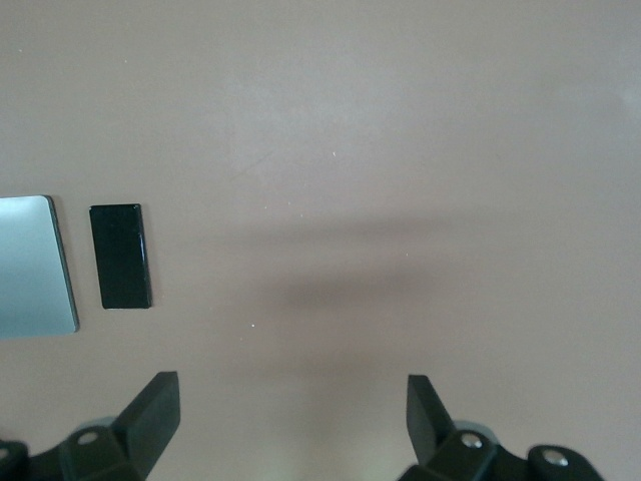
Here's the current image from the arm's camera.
**In terms of depth, which comes first from the camera: the spot at pixel x=221, y=63 or the spot at pixel x=437, y=375?
A. the spot at pixel x=221, y=63 B. the spot at pixel x=437, y=375**
A

**Could you estimate how far the spot at pixel x=115, y=94 is from the camera?
A. 52.9 cm B. 34.1 cm**
A

**Would you say the spot at pixel x=137, y=356 lies more than 46 cm from where the camera is?
A. Yes B. No**
A

**Let me know the depth of the spot at pixel x=46, y=131.
A. 108.3 cm B. 76.4 cm C. 53.9 cm**
C

**Would the spot at pixel x=291, y=282 be more than 30 cm from the camera in this shot?
A. Yes B. No**
A

